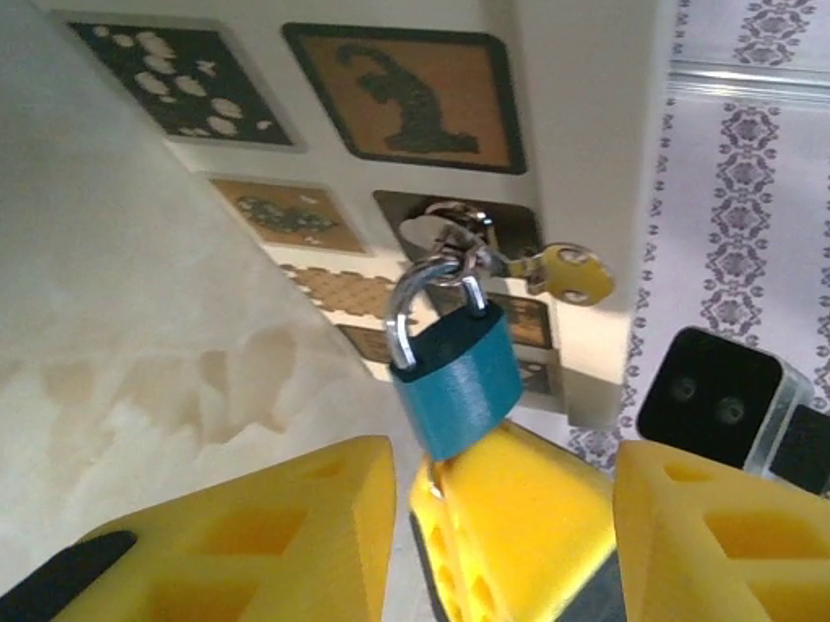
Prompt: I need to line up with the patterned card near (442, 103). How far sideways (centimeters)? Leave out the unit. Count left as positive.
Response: 0.8

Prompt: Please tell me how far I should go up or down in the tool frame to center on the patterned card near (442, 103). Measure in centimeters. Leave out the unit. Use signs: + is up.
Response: 5.1

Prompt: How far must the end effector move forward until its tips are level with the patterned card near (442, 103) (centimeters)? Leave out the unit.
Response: 1.5

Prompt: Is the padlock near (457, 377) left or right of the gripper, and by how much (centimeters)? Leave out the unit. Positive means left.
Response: 0.9

